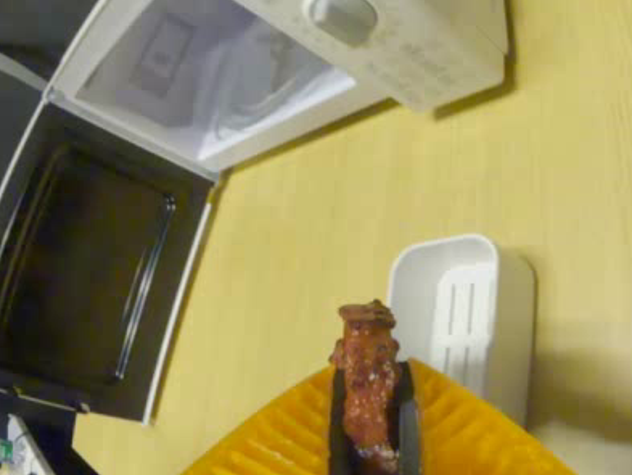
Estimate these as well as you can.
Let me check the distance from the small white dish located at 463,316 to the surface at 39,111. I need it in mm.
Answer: 484 millimetres
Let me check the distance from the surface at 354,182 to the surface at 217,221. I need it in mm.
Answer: 227 millimetres
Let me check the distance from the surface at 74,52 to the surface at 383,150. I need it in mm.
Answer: 302 millimetres
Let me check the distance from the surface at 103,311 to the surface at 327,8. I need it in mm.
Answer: 439 millimetres
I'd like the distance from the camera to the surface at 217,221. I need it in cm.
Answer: 59.8 centimetres
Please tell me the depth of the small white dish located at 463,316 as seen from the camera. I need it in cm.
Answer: 28.7 centimetres
